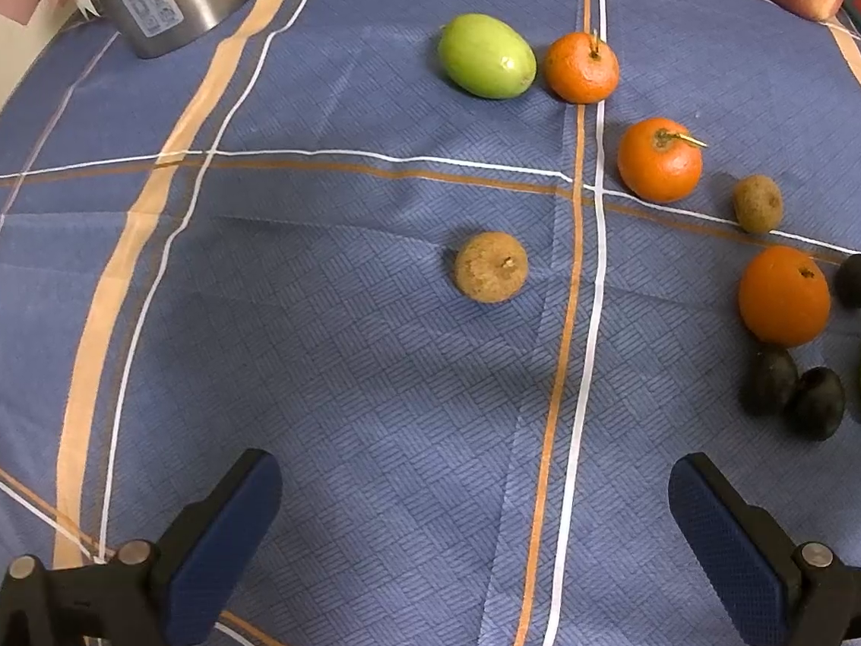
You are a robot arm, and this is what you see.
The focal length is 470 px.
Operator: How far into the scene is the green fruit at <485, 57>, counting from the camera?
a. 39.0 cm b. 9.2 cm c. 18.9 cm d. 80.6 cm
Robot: c
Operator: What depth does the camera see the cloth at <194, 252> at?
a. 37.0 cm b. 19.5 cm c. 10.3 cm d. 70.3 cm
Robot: b
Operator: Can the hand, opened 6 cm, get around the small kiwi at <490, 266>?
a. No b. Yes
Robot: b
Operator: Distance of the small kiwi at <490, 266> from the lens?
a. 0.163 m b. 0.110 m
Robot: a
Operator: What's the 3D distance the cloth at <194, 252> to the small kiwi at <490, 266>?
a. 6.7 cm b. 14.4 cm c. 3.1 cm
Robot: b
